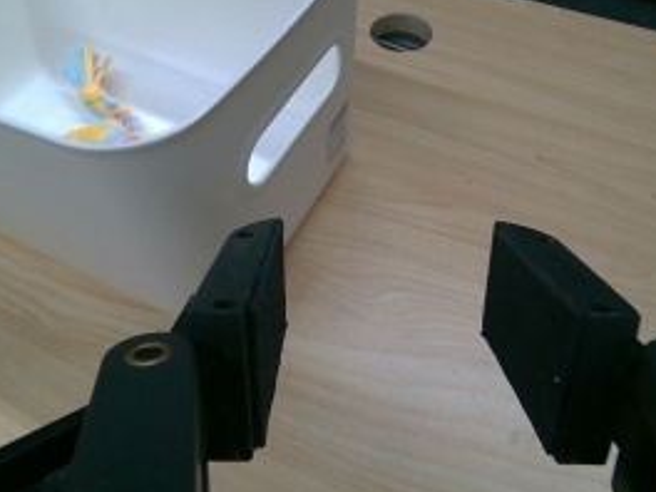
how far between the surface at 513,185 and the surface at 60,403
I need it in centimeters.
Straight line: 28.7 cm.
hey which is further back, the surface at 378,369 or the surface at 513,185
Farther: the surface at 513,185
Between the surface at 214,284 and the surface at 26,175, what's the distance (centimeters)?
About 16.8 cm.
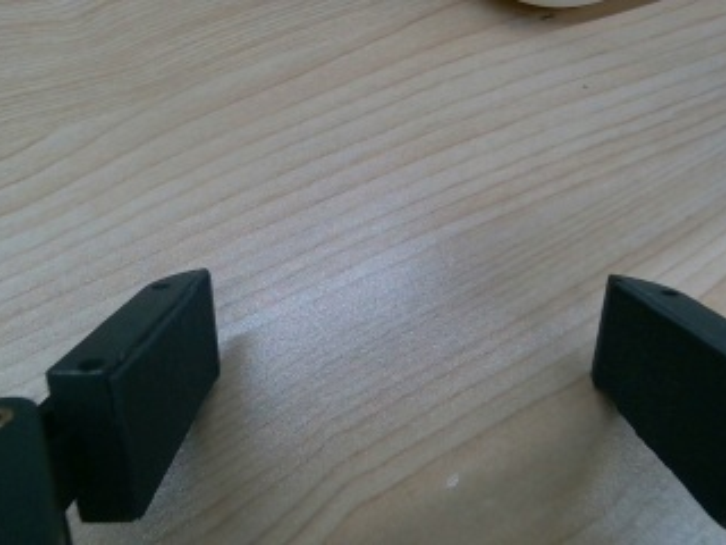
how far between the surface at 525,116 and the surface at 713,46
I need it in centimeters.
Straight line: 7.0 cm.
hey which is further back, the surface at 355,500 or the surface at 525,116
Farther: the surface at 525,116
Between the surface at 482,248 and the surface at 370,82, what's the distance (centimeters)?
About 6.3 cm.
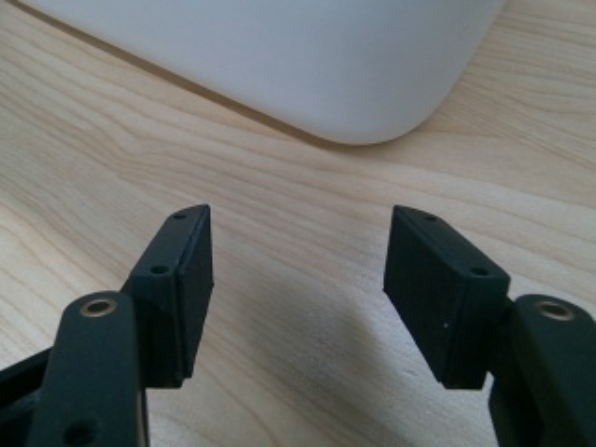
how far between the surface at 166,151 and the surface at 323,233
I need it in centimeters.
Straight line: 6.8 cm.
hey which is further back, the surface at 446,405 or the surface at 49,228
Farther: the surface at 49,228
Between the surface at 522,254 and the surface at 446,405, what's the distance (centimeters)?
About 5.5 cm.
